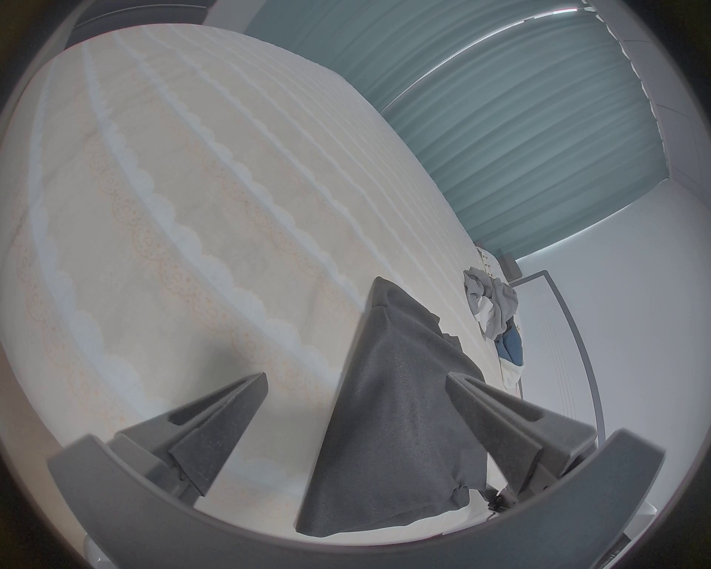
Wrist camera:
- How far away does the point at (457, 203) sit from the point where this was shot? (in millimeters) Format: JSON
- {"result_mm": 1384}
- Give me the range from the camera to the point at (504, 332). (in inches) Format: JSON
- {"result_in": 23.4}
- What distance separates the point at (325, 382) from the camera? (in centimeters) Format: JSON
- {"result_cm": 12.6}
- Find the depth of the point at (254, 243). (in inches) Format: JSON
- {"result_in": 5.0}
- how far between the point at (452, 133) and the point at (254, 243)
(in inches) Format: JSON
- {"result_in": 62.3}
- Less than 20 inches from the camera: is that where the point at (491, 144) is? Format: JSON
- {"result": false}
